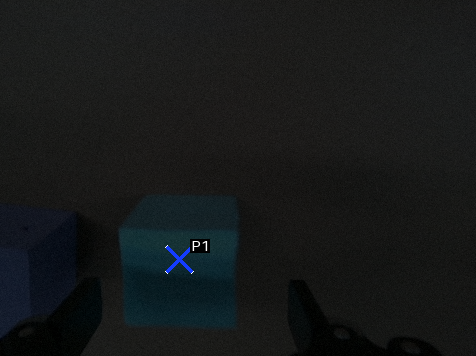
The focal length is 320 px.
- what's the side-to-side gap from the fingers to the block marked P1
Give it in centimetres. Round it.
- Left 1 centimetre.
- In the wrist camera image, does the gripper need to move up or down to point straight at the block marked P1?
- Up.
